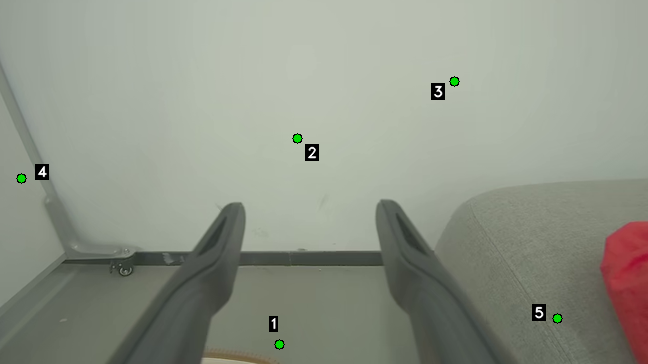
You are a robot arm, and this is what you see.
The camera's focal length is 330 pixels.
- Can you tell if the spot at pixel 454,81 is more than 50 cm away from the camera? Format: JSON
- {"value": true}
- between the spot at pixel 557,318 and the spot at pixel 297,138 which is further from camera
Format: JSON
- {"value": "spot at pixel 297,138"}
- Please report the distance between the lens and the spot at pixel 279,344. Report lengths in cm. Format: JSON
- {"value_cm": 68}
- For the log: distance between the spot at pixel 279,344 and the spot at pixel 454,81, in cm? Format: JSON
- {"value_cm": 65}
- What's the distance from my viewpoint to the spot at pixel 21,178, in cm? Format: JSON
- {"value_cm": 81}
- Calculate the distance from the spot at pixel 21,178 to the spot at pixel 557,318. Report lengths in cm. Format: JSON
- {"value_cm": 113}
